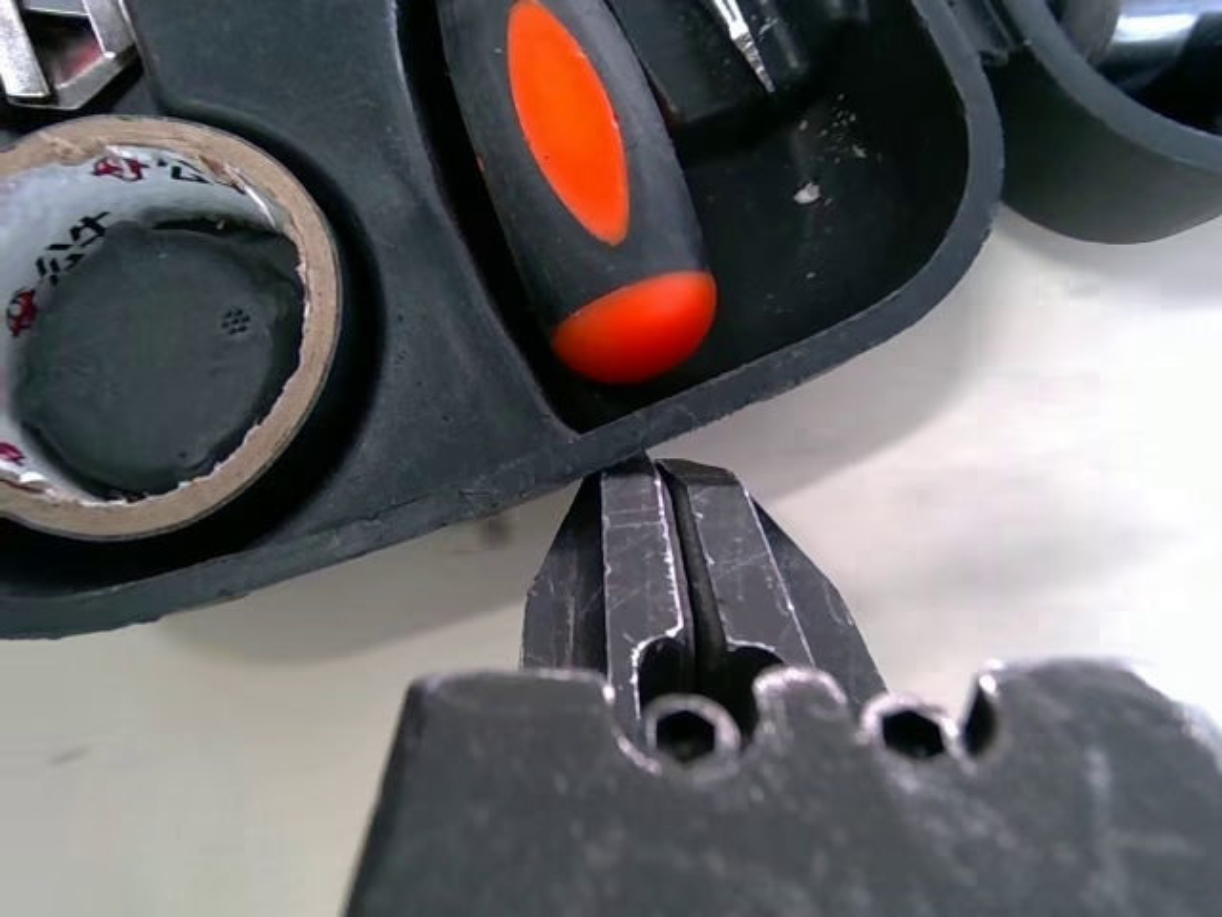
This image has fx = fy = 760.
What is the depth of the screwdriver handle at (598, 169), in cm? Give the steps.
True size ≈ 2.6 cm
Endpoints: (496, 207), (671, 143)
Apparent size = √((671 - 496)² + (207 - 143)²) = 186 px
Distance from the camera = focal length · true size / apparent size = 760 · 2.6 / 186 = 10.6 cm
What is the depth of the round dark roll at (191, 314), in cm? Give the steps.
True size ≈ 4.4 cm
Endpoints: (61, 465), (264, 231)
Apparent size = √((264 - 61)² + (465 - 231)²) = 310 px
Distance from the camera = focal length · true size / apparent size = 760 · 4.4 / 310 = 10.8 cm
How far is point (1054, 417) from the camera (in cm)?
12.0
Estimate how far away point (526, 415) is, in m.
0.103
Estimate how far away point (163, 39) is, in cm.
11.2
